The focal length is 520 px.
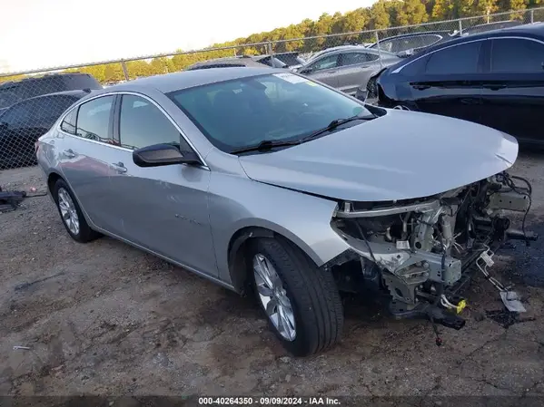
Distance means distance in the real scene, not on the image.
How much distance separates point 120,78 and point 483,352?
14004 mm

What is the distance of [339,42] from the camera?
23560 mm

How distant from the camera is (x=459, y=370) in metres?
2.90

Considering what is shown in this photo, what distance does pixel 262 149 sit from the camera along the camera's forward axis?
339 centimetres

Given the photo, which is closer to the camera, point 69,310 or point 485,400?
point 485,400

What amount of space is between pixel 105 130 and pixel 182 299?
164 cm

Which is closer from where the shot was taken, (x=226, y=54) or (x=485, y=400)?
(x=485, y=400)

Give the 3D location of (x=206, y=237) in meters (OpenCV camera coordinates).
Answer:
(-0.44, 0.23, 3.49)

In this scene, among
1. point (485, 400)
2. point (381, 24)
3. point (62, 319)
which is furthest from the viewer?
point (381, 24)

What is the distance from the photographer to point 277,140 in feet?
11.5

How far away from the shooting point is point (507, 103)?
6083 mm

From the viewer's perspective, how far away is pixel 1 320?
14.5 ft

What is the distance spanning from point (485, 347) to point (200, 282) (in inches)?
91.8

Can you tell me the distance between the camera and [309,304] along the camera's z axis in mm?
2889

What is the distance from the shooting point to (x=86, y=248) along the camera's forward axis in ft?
18.7

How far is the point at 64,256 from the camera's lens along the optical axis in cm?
560

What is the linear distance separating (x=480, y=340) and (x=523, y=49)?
4247 mm

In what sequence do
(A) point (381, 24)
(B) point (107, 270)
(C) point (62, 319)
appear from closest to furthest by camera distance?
(C) point (62, 319), (B) point (107, 270), (A) point (381, 24)

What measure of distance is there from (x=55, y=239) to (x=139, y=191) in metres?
2.70

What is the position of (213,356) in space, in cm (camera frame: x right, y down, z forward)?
(-38, 100, 339)

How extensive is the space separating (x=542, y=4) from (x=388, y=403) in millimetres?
36923

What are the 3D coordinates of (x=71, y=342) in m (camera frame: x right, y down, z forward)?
(-1.49, 1.03, 3.87)

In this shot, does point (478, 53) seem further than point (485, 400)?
Yes
